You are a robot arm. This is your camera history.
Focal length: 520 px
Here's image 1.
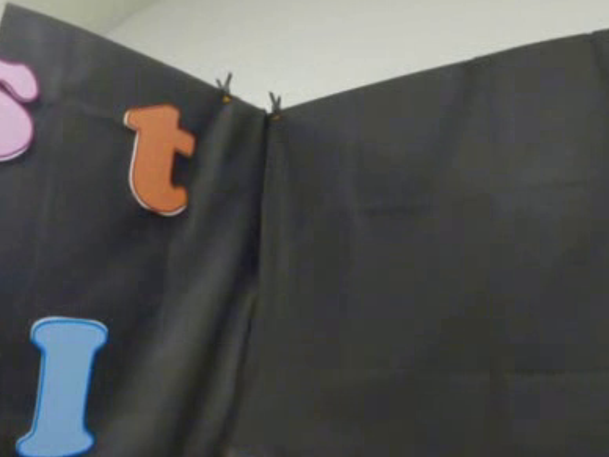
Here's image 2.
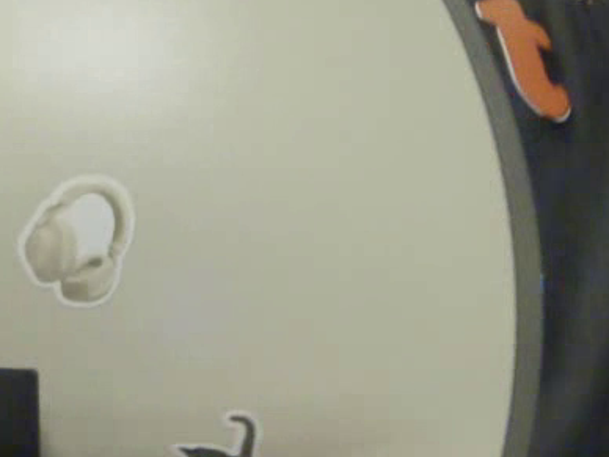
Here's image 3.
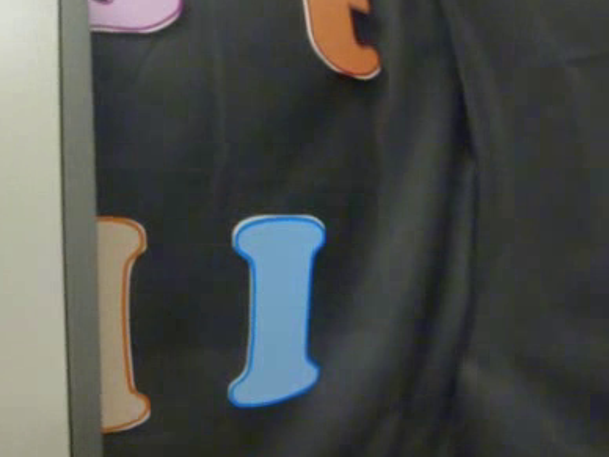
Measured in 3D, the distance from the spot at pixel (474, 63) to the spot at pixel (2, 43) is 950 mm.
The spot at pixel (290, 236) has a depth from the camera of 730 mm.
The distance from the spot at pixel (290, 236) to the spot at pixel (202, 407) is 299 mm.
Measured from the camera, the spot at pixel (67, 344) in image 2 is 162 mm away.
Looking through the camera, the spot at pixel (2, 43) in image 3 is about 213 mm away.
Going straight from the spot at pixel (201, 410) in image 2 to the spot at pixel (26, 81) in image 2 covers 168 mm.
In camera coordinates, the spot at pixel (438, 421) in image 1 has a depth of 834 mm.
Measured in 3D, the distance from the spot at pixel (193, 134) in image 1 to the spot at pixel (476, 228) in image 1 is 668 mm.
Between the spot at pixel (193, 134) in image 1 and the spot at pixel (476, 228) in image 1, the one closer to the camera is the spot at pixel (476, 228) in image 1.
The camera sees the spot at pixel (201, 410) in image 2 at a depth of 176 mm.
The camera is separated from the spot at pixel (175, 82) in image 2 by 197 mm.
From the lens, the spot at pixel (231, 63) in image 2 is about 208 mm away.
